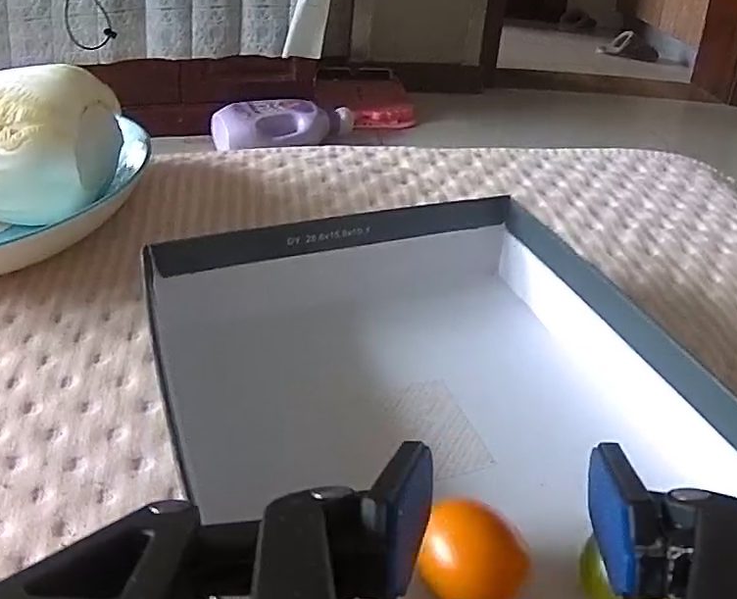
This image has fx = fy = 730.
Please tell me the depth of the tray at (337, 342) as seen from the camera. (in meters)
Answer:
It's roughly 0.305 meters from the lens.
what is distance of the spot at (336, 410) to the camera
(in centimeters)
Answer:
27.2 centimeters or so.
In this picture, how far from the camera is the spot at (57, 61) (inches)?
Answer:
Estimated at 61.4 inches.
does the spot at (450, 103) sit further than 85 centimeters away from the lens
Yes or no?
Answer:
Yes.
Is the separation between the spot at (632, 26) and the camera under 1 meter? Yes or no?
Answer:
No.
